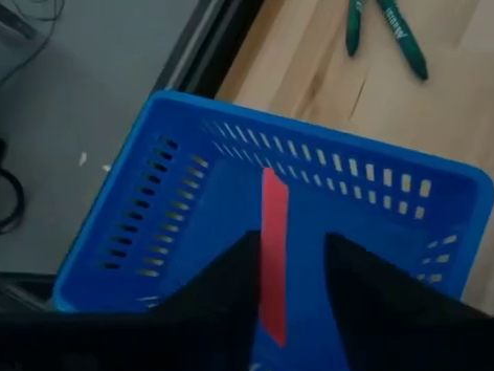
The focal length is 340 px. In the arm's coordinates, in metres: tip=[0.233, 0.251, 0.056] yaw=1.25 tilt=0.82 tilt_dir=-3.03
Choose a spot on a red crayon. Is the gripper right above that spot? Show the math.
Red crayon: pixel (273, 224)
Going straight down, the gripper lands at: (299, 250)
Gap right in the image ≈ -0.003 m
Gap up in the image ≈ 0.006 m
Image right, in the arm's axes = (cos(yaw), sin(yaw)) = (cos(1.25), sin(1.25)) = (0.315, 0.949)
Image up, in the arm's axes = (-sin(yaw), cos(yaw)) = (-0.949, 0.315)
Move = gap right × image right + gap up × image up = -0.003 × (0.315, 0.949) + 0.006 × (-0.949, 0.315) = (-0.007, -0.001) m
Goal = tip + move = (0.233, 0.251) + (-0.007, -0.001) = (0.226, 0.250) m
Length of the move = √((-0.007)² + (-0.001)²) = 0.007 m
Lined up (within 0.02 m)? 0.007 < 0.02, so yes
